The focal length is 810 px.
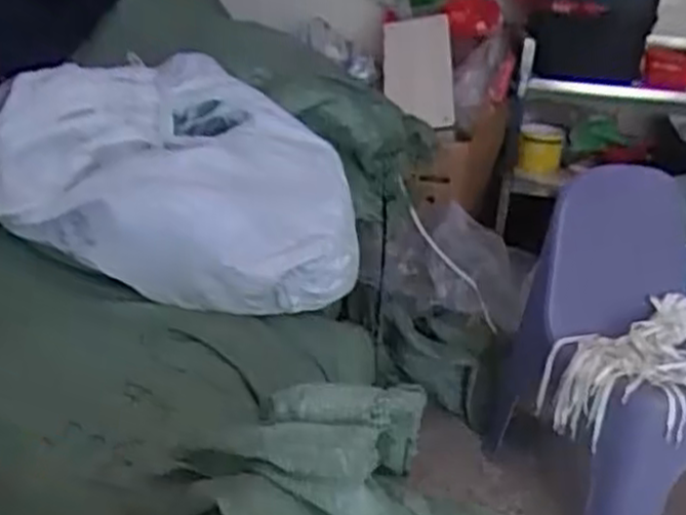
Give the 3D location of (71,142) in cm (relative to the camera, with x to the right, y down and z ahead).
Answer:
(-43.2, -18.3, 126.8)

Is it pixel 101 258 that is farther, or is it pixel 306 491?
pixel 101 258

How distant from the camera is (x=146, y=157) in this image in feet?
4.189

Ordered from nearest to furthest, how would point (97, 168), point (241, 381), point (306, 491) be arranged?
point (306, 491), point (241, 381), point (97, 168)

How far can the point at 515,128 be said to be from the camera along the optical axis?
74.44 inches

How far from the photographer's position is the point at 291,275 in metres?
1.234

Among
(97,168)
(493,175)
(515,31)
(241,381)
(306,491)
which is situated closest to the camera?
(306,491)

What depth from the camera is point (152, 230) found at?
1.228 m

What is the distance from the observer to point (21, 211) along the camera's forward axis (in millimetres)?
1217

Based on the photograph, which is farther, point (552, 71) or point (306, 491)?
point (552, 71)

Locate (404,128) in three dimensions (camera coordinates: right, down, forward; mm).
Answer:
(131, -274, 1717)

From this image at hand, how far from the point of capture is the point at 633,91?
180.6cm

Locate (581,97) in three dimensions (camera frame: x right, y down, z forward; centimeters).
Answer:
(55.0, -36.7, 187.0)

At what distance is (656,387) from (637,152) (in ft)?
2.972

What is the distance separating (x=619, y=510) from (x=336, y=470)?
84.9 cm

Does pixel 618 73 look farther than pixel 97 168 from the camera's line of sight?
Yes

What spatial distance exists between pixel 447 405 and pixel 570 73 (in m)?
0.770

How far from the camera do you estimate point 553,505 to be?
1.511 meters

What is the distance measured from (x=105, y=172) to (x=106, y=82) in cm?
17.3

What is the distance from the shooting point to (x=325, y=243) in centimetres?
125.0

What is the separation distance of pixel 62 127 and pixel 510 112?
1038mm

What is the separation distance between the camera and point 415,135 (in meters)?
1.722

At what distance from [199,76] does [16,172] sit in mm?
391
